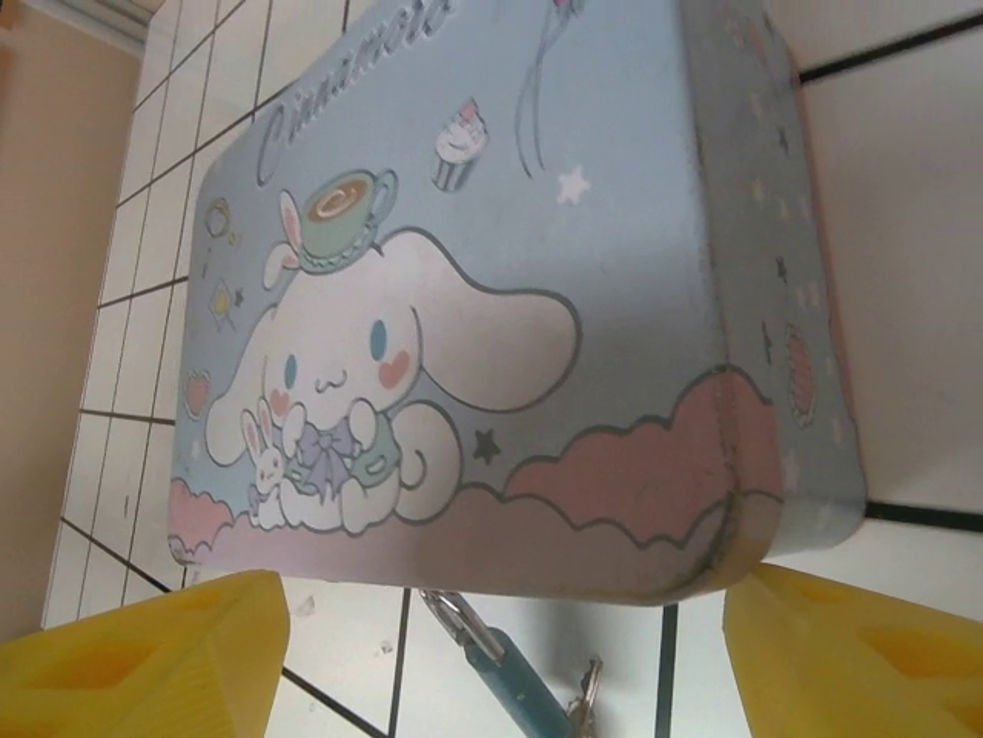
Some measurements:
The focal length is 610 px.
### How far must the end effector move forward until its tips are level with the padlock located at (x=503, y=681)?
2.4 centimeters.

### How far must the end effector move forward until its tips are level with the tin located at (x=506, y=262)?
2.7 centimeters.

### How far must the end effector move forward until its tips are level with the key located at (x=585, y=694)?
3.6 centimeters.

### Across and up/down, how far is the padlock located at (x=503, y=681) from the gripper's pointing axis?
Right: 0.1 centimeters; down: 5.1 centimeters.

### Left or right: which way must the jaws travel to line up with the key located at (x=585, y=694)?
Right.

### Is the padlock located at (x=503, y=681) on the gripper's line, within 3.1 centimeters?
No.

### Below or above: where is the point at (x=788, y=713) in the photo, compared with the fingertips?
Below.

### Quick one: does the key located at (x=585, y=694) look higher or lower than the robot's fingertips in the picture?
Lower.

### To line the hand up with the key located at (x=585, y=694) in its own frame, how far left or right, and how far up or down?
Right: 2.3 centimeters; down: 7.3 centimeters.

